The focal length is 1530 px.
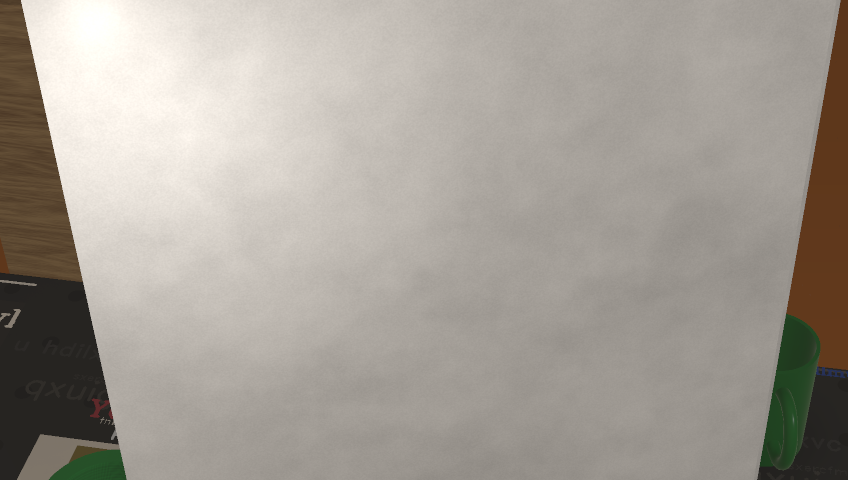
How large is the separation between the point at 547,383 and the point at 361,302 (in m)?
0.10

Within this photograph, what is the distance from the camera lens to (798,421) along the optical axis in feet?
3.68

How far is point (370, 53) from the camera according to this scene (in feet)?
1.76

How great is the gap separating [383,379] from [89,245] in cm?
14.4

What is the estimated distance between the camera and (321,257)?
1.938 feet

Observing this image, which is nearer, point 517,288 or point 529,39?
point 529,39

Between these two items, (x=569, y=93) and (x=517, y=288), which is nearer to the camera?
(x=569, y=93)

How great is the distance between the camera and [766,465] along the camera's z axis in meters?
1.14

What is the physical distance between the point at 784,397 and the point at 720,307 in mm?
446

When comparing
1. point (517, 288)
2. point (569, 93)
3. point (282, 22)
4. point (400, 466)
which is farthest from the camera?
point (400, 466)

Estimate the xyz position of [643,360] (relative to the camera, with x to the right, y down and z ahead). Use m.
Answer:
(0.096, 0.053, 0.671)

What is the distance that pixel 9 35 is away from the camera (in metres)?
2.25

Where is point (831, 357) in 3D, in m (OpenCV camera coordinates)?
(0.673, 0.194, 2.526)

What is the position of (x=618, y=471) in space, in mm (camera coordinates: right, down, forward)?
(91, 108, 714)

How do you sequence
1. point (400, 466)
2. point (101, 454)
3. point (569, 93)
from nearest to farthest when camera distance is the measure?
point (569, 93)
point (400, 466)
point (101, 454)

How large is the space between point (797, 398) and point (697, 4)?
605 mm

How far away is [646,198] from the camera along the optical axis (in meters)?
0.61

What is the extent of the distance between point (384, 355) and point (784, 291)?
0.18 m

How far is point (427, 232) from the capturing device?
1.953 ft

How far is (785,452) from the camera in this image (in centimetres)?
108.2

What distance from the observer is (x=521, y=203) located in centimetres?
59.7

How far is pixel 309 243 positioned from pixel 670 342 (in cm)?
17.8

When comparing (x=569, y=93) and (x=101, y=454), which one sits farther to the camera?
(x=101, y=454)
